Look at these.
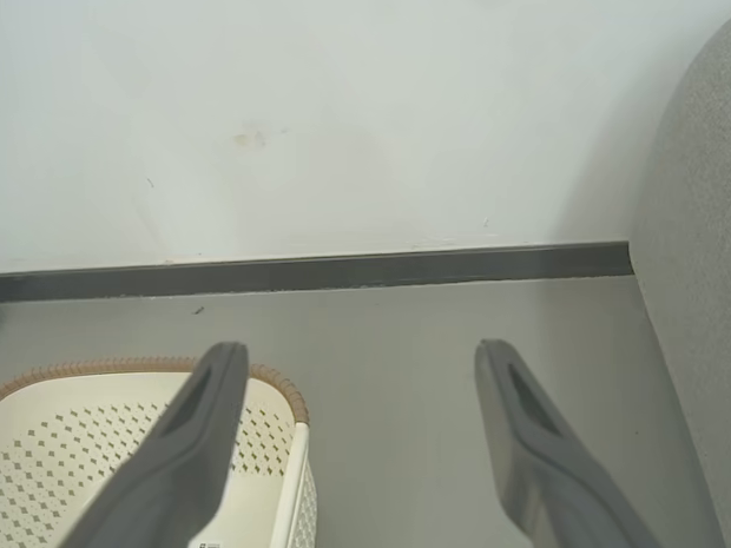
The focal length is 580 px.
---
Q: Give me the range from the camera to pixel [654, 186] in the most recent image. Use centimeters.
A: 47.9 cm
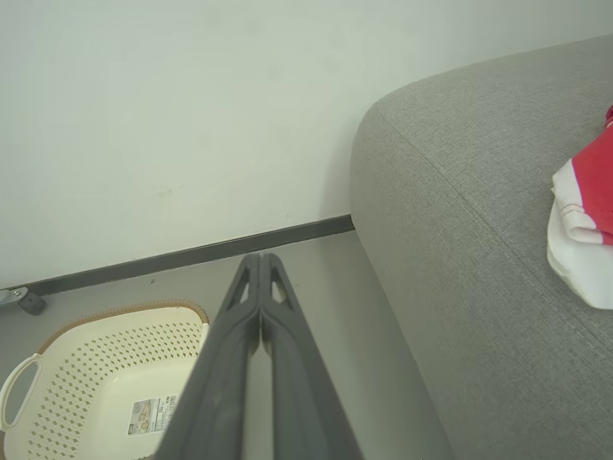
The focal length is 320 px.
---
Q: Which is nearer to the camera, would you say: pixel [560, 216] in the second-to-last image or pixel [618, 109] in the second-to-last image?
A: pixel [618, 109] in the second-to-last image
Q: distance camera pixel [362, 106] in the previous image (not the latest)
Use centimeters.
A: 57.3 cm
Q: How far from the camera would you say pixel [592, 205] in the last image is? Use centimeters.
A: 19.3 cm
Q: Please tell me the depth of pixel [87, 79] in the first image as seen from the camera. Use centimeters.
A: 59.9 cm
